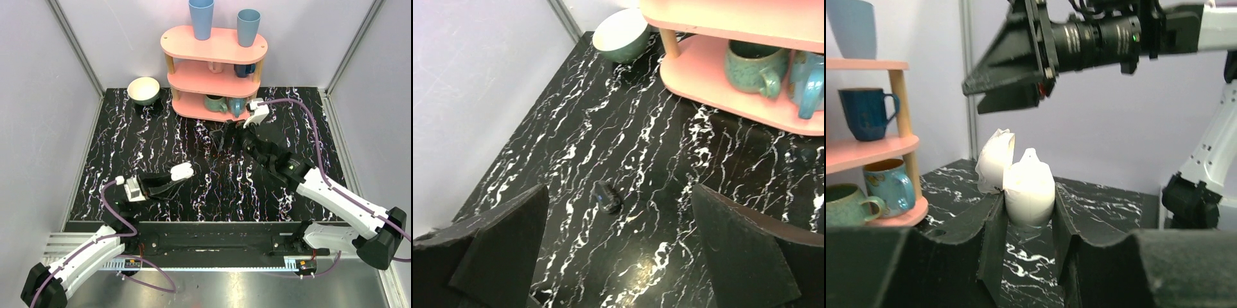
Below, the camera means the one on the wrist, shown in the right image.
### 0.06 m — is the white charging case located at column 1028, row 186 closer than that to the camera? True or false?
false

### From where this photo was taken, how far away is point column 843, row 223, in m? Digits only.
0.465

